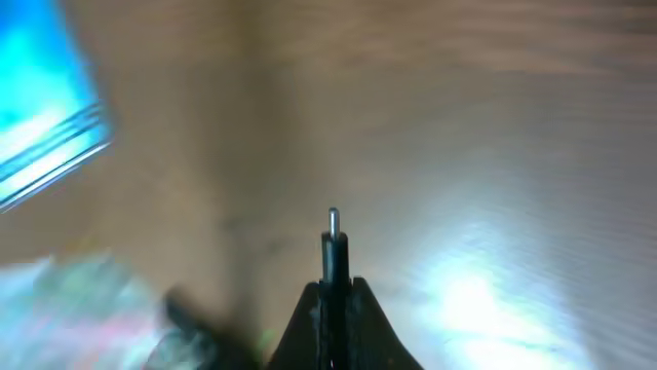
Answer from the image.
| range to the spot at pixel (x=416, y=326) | 0.282 m |
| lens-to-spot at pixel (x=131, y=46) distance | 0.508 m |
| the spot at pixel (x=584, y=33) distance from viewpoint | 0.189 m |
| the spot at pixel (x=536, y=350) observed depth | 0.228 m |
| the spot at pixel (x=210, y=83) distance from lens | 0.403 m |
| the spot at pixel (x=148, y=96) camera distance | 0.500 m |
